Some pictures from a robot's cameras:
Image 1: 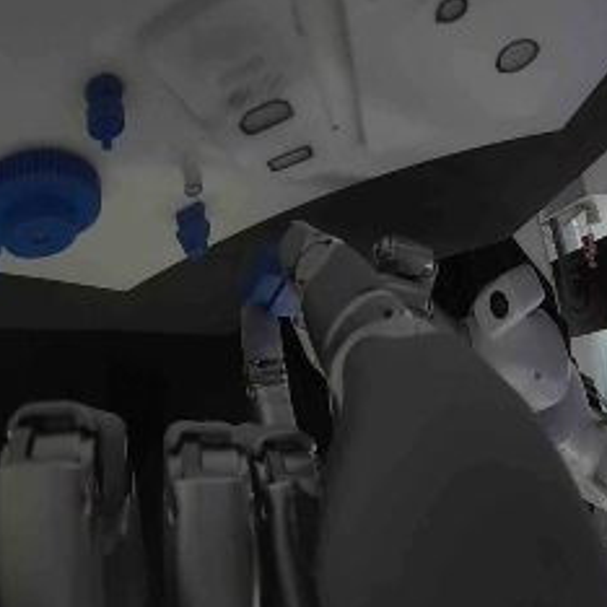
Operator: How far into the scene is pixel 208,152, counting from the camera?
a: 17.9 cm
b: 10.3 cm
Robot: a: 17.9 cm
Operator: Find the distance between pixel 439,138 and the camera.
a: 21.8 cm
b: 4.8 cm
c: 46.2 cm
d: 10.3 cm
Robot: a: 21.8 cm
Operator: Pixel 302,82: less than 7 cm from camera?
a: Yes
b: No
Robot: b: No
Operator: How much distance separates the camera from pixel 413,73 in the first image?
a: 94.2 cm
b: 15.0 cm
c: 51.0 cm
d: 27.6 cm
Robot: b: 15.0 cm
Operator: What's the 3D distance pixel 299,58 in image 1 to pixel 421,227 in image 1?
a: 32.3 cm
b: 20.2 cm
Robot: a: 32.3 cm
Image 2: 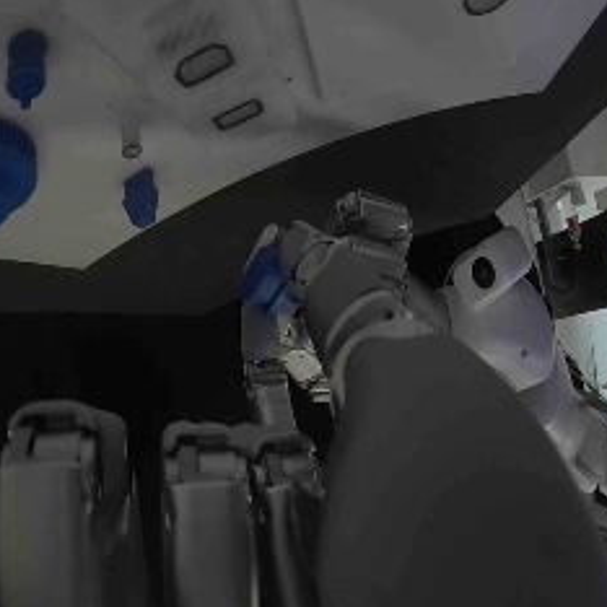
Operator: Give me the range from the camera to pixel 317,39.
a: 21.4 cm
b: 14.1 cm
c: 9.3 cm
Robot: b: 14.1 cm
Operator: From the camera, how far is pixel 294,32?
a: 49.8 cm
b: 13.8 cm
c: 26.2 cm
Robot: b: 13.8 cm
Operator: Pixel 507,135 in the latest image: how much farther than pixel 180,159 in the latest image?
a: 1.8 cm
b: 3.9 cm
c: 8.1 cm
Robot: c: 8.1 cm
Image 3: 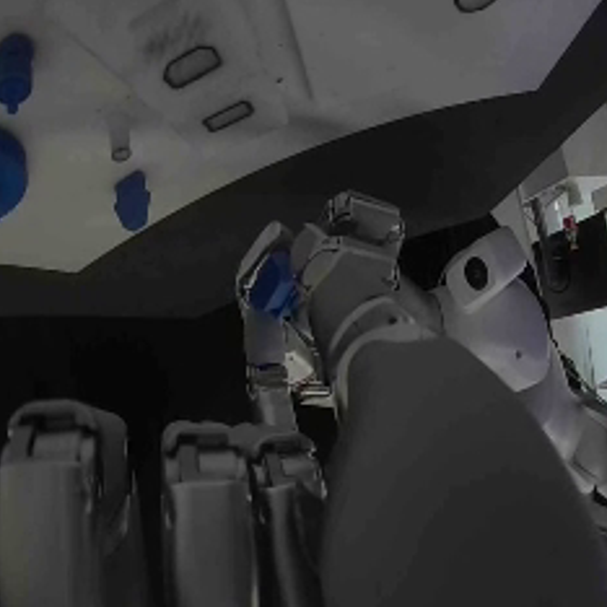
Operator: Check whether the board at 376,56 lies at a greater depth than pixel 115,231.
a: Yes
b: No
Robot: b: No
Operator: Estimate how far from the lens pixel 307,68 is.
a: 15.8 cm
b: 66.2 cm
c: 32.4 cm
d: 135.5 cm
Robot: a: 15.8 cm
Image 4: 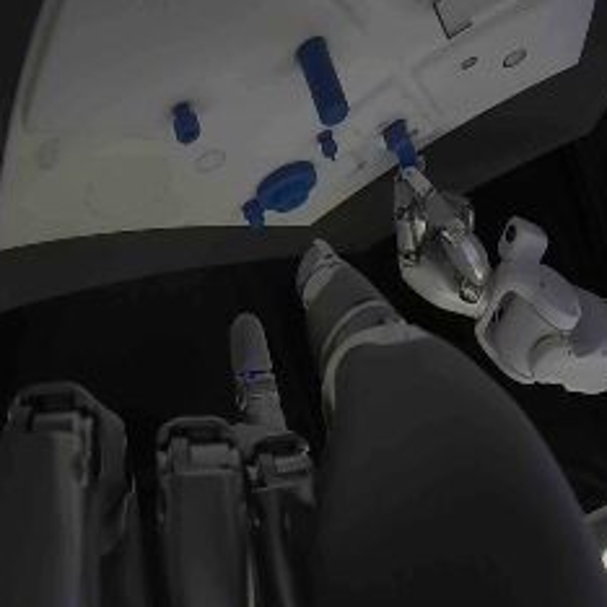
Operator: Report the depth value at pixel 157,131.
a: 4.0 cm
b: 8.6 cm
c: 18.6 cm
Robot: c: 18.6 cm
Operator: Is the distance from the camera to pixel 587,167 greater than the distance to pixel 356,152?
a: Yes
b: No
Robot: a: Yes
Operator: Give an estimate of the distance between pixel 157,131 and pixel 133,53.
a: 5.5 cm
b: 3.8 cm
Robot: a: 5.5 cm
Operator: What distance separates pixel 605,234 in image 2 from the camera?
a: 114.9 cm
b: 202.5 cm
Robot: a: 114.9 cm
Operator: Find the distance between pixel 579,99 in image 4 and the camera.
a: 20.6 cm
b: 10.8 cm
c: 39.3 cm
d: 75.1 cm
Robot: c: 39.3 cm
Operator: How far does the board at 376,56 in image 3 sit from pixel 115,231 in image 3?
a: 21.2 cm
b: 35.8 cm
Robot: a: 21.2 cm
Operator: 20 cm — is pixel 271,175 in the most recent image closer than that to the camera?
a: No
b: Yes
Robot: a: No
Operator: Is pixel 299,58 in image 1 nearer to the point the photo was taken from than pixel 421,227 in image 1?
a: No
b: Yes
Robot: b: Yes
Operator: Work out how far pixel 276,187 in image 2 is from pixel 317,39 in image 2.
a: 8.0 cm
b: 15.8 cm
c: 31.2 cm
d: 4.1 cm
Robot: b: 15.8 cm
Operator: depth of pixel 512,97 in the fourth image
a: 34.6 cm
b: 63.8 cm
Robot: a: 34.6 cm
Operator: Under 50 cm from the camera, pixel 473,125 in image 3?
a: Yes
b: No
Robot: a: Yes
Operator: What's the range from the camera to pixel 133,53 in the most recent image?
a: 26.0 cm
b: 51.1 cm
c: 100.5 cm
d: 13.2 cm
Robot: d: 13.2 cm
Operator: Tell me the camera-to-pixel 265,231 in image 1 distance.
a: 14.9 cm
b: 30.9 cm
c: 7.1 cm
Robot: b: 30.9 cm
